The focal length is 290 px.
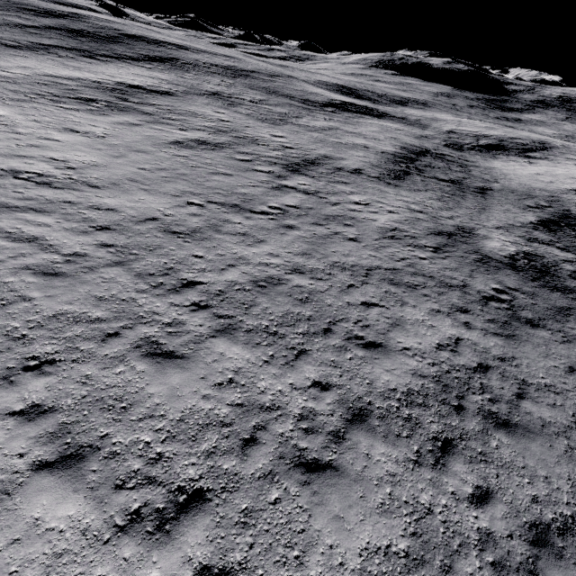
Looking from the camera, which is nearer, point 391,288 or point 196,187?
point 391,288

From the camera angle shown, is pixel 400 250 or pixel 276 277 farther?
pixel 400 250

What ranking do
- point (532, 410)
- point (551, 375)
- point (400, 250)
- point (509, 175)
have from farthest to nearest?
point (509, 175)
point (400, 250)
point (551, 375)
point (532, 410)

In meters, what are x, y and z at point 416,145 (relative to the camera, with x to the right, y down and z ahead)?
(14.85, -16.52, 33.34)

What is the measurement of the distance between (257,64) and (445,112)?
171 ft

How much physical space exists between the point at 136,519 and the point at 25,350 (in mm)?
4226

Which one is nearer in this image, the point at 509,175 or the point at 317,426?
the point at 317,426

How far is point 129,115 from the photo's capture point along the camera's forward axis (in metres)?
22.8

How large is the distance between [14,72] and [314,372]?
38582mm

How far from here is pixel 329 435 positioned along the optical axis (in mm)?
6492

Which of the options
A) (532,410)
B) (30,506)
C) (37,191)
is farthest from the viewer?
(37,191)

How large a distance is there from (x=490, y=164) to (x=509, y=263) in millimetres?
25631

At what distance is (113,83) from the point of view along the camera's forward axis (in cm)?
3083

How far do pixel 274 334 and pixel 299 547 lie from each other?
4.67 m

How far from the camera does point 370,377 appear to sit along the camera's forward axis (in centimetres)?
798

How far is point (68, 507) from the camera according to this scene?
4469mm

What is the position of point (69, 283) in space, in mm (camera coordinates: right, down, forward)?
(-5965, -135, 7871)

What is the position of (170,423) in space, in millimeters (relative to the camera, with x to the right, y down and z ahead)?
(-2359, 2721, 5785)

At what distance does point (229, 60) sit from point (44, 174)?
60.0 meters

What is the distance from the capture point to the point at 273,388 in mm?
7016

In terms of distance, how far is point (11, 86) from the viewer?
73.6ft

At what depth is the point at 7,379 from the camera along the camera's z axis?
5586 millimetres

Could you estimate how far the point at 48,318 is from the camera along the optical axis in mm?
6859
